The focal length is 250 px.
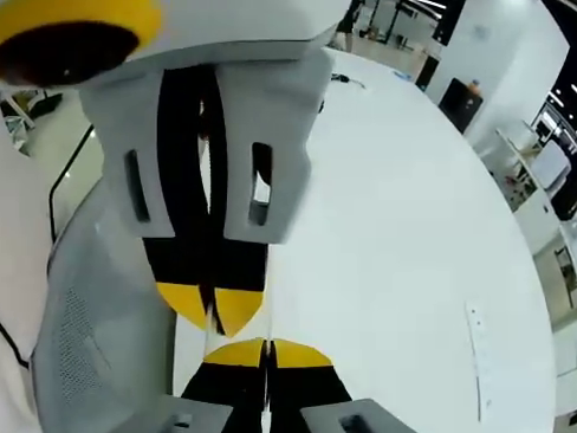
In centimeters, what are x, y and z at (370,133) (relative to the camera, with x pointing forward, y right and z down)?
(72.5, 26.2, -26.0)

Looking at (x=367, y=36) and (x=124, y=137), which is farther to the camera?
(x=367, y=36)

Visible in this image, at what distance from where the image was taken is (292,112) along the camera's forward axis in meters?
0.062

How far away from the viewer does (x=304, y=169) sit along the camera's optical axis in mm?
71

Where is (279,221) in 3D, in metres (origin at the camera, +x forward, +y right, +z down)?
(0.079, -0.003, 0.002)

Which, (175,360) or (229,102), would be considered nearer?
(229,102)

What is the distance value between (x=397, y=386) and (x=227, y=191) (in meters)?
0.420

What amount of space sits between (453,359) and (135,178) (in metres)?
0.554

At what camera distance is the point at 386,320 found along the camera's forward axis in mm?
379

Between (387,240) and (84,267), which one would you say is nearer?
(84,267)

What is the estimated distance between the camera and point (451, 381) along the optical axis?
1.056ft

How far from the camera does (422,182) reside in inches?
25.19

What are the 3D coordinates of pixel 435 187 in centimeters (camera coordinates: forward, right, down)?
(64.7, 44.0, -8.6)

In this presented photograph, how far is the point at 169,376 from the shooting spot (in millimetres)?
270

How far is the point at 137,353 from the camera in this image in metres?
0.240

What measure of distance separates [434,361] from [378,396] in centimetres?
13.7

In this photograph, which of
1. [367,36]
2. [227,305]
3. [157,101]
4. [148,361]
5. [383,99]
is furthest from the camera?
[367,36]

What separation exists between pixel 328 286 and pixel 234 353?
328 millimetres

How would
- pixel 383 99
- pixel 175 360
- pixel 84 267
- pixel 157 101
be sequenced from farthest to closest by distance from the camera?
pixel 383 99
pixel 175 360
pixel 84 267
pixel 157 101

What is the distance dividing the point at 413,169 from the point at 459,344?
1.616 ft

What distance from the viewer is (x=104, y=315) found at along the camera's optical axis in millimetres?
216

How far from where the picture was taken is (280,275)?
0.387 m

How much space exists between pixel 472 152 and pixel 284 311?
46.43 inches
